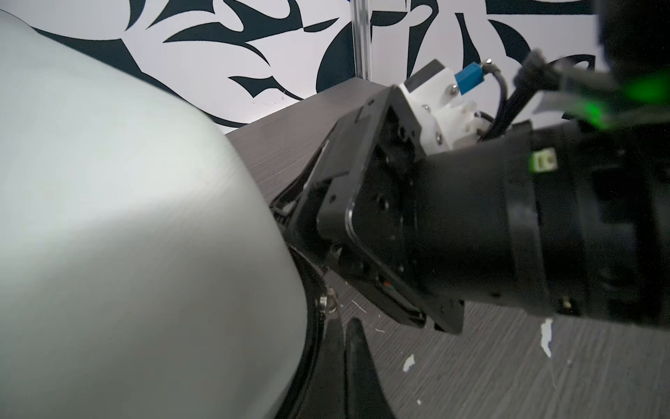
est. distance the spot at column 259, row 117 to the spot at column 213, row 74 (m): 0.120
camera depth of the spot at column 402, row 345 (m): 0.192
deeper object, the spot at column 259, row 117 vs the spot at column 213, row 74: spot at column 259, row 117
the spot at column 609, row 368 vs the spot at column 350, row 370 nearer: spot at column 350, row 370
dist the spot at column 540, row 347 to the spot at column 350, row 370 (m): 0.197
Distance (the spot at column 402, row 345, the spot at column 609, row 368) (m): 0.144
